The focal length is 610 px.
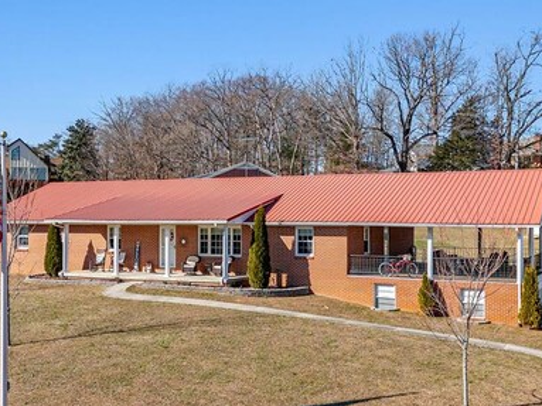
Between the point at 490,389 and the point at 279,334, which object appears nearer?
the point at 490,389

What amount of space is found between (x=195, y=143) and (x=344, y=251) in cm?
3907

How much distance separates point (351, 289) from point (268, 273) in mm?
3678

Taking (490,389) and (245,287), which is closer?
(490,389)

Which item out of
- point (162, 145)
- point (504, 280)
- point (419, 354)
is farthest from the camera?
point (162, 145)

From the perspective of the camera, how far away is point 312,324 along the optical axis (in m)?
20.3

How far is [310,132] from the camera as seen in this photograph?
197 feet

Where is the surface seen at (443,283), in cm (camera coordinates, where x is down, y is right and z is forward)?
(318, 680, 2389)

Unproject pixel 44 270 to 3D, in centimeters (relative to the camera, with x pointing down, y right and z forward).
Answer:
(354, -1178, 3180)

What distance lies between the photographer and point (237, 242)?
96.1 feet

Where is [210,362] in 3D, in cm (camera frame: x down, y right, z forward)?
(408, -155, 1541)

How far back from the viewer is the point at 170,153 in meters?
63.7

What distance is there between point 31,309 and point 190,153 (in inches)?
1661

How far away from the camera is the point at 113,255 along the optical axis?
3035 cm

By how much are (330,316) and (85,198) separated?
19.0 metres

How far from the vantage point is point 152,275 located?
29206 mm

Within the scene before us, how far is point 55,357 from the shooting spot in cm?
1597

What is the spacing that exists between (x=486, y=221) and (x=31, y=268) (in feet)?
76.0

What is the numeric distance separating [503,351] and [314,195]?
1363 centimetres

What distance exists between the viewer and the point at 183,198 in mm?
32351

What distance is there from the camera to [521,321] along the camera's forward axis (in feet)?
72.8

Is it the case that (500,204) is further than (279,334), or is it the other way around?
(500,204)

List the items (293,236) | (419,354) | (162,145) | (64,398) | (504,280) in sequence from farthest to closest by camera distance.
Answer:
(162,145) → (293,236) → (504,280) → (419,354) → (64,398)
